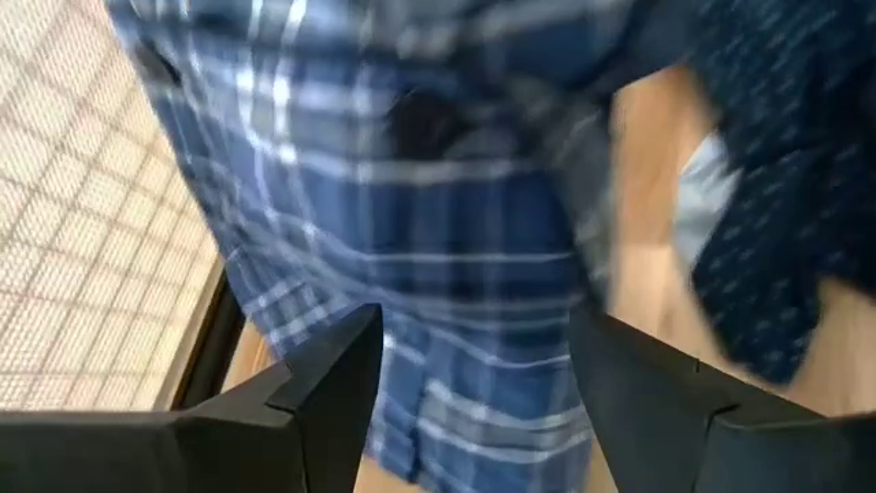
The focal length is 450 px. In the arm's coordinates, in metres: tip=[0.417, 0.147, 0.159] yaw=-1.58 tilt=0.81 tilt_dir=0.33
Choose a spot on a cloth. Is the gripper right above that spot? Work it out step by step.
Cloth: at (783, 49)
Where the gripper would land: (553, 389)
Gap right in the picture ≈ 0.146 m
Gap up in the picture ≈ 0.172 m
Picture right, in the arm's axes = (cos(yaw), sin(yaw)) = (cos(-1.58), sin(-1.58)) = (-0.009, -1.000)
Picture up, in the arm's axes = (-sin(yaw), cos(yaw)) = (1.000, -0.009)
Move = gap right × picture right + gap up × picture up = 0.146 × (-0.009, -1.000) + 0.172 × (1.000, -0.009) = (0.171, -0.148) m
Target = tip + move = (0.417, 0.147) + (0.171, -0.148) = (0.588, -0.001) m
Length of the move = √(0.171² + (-0.148)²) = 0.226 m
Lined up (within 0.02 m)? 0.226 ≥ 0.02, so no
